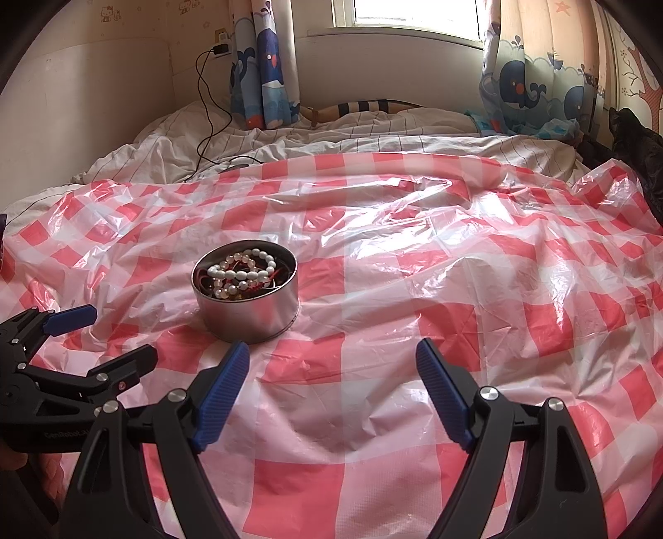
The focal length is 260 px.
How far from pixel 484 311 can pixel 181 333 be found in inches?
10.37

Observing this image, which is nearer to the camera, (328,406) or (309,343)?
(328,406)

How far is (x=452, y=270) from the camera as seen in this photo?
0.680ft

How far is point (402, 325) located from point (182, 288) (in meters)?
0.230

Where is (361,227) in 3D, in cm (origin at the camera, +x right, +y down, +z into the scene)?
(3.7, -6.5, 32.0)

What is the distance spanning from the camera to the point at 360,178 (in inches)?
16.49

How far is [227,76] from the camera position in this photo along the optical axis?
0.726 metres

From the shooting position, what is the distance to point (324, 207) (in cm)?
36.0

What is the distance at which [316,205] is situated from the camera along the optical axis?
0.360 meters

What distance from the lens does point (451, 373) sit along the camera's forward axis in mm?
88

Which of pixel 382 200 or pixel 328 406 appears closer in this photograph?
pixel 328 406

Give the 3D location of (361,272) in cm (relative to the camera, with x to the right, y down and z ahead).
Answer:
(2.9, -0.6, 25.6)

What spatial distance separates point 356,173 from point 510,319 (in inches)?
14.46

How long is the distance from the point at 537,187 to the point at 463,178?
204 mm

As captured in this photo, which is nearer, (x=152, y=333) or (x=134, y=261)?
(x=152, y=333)

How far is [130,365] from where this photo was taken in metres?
0.103

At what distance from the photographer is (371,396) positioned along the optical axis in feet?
0.485

